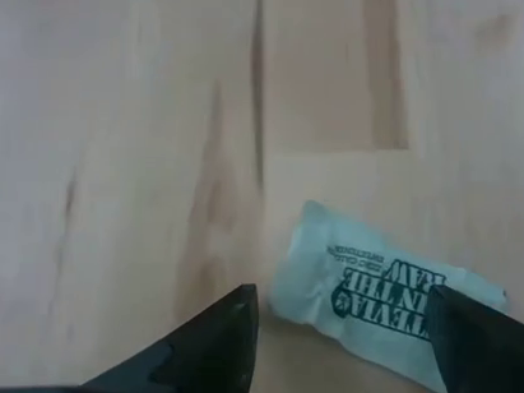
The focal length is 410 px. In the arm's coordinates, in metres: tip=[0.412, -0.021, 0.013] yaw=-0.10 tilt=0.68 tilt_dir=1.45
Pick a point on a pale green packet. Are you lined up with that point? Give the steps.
Pale green packet: pixel (349, 289)
Spot straight below the gripper: (345, 303)
Gap right in the image ≈ 0.001 m
Gap up in the image ≈ 0.004 m
Image right, in the arm's axes = (cos(yaw), sin(yaw)) = (cos(-0.10), sin(-0.10)) = (0.995, -0.100)
Image up, in the arm's axes = (-sin(yaw), cos(yaw)) = (0.100, 0.995)
Move = gap right × image right + gap up × image up = 0.001 × (0.995, -0.100) + 0.004 × (0.100, 0.995) = (0.001, 0.004) m
New position = tip + move = (0.412, -0.021) + (0.001, 0.004) = (0.413, -0.017) m
Length of the move = √(0.001² + 0.004²) = 0.004 m
Lined up (within 0.02 m)? 0.004 < 0.02, so yes
